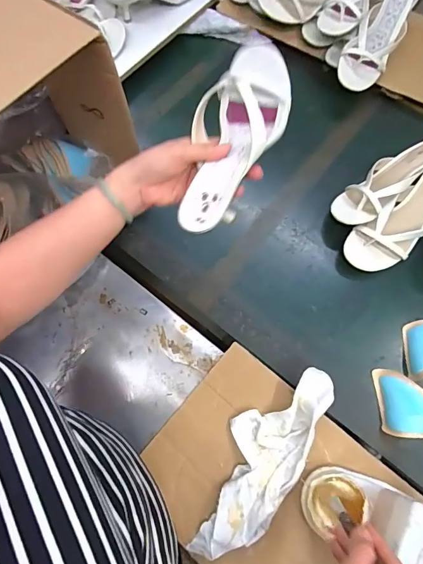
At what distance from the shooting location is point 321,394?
1.695 feet

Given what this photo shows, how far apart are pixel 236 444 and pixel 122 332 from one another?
0.23 metres

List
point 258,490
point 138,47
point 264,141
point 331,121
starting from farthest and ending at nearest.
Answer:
point 138,47 > point 331,121 > point 258,490 > point 264,141

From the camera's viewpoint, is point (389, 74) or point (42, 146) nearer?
point (42, 146)

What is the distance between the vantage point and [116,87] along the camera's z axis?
48.5 cm

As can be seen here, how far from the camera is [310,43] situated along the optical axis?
0.84 metres

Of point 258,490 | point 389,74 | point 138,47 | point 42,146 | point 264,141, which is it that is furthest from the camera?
point 389,74

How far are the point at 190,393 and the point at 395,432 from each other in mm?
288

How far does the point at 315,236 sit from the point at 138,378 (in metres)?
0.38

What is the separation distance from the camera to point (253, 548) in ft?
1.67

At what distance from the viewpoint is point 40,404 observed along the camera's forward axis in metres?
0.26

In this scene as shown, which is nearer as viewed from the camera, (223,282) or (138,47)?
(223,282)

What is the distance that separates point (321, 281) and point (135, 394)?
1.151ft

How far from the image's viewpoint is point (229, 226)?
665 mm

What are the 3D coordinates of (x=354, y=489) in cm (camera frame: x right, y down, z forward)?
(17.6, 25.6, 48.8)

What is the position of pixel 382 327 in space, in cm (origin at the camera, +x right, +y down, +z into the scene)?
(27.0, 7.1, 61.9)

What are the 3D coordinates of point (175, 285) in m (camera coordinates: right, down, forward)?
(-0.062, 0.005, 0.638)

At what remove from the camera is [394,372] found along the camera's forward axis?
0.58 metres

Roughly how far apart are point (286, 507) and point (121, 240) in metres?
0.48

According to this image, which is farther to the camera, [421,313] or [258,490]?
[421,313]

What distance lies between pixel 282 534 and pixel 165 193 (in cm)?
46.7

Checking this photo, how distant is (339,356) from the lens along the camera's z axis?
1.992ft

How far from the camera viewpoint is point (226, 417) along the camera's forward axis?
21.57 inches
